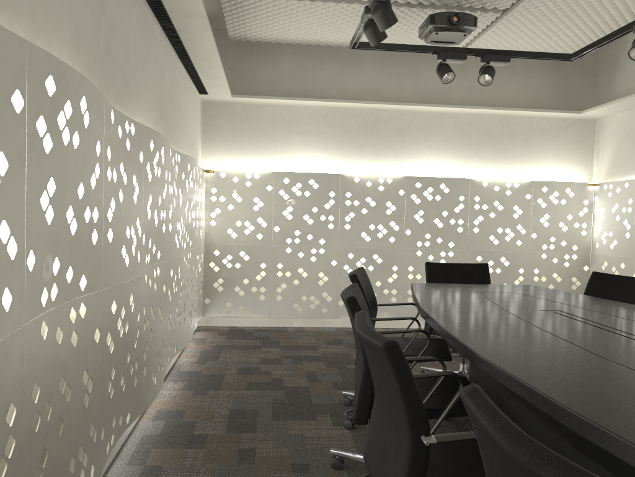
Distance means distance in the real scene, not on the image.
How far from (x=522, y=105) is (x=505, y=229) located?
1.19 meters

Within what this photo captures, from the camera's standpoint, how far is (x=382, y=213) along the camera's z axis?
4.96 m

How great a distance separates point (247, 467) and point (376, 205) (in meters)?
3.09

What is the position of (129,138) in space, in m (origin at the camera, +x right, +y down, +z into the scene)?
(-0.77, -0.41, 2.24)

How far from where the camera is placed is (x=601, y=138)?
5145mm

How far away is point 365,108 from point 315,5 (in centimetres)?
133

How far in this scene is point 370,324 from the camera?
1.55m

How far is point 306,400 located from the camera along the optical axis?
3071 millimetres

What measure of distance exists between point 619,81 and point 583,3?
1563 mm

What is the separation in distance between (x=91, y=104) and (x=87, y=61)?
272 mm

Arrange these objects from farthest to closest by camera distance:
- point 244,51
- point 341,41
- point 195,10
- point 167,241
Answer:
point 244,51
point 341,41
point 167,241
point 195,10

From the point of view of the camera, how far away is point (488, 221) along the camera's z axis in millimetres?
5049

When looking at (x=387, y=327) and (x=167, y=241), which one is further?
(x=387, y=327)

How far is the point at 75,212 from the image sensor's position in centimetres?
160

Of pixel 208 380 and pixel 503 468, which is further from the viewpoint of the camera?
pixel 208 380

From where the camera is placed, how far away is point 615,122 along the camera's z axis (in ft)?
16.2

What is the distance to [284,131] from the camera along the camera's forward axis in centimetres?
499

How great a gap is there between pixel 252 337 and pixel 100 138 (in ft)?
9.96

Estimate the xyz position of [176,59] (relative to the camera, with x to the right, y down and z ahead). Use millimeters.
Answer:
(-911, -1152, 3552)

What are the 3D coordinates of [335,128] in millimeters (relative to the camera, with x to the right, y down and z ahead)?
(167, -1007, 5030)

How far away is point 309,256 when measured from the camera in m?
4.93

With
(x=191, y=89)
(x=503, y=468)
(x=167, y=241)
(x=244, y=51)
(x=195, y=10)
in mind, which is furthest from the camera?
(x=244, y=51)
